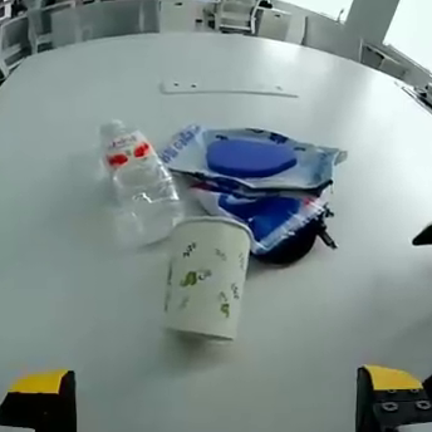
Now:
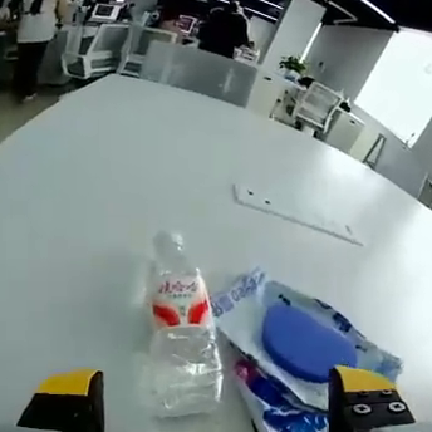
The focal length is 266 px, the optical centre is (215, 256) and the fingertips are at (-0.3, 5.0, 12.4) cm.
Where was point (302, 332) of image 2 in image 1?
[241, 150]
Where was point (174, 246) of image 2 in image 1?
[116, 126]
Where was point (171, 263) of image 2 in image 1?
[115, 135]
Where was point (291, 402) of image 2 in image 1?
[242, 193]
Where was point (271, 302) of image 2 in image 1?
[210, 141]
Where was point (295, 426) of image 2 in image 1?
[260, 218]
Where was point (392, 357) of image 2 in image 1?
[331, 148]
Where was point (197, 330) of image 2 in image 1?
[145, 160]
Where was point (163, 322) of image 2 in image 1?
[116, 165]
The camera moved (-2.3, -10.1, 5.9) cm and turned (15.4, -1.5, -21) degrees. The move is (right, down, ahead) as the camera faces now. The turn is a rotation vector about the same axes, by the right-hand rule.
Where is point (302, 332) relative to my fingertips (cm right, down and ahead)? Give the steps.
Match in image 1: (241, 150)
Lens distortion: too large to triangulate
Depth by eye ≈ 25.4 cm
Right of the camera ≈ 8.8 cm
Down from the camera ≈ 7.8 cm
From the fingertips = (right, down, depth) - fingertips = (8.8, 7.8, 25.4) - (-0.3, 5.0, 12.4) = (9.1, 2.8, 13.0) cm
Is that point where the fingertips would close? no
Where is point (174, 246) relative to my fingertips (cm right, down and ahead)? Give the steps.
Match in image 1: (116, 126)
Lens distortion: too large to triangulate
Depth by eye ≈ 26.3 cm
Right of the camera = (x - centre x) · depth / focal length = (174 - 215) · 26.3 / 266 = -4.1 cm
Down from the camera = (y - centre y) · depth / focal length = (246 - 256) · 26.3 / 266 = -1.0 cm
From the fingertips = (right, down, depth) - fingertips = (-4.1, -1.0, 26.3) - (-0.3, 5.0, 12.4) = (-3.8, -6.0, 13.9) cm
Is that point where the fingertips would close? no
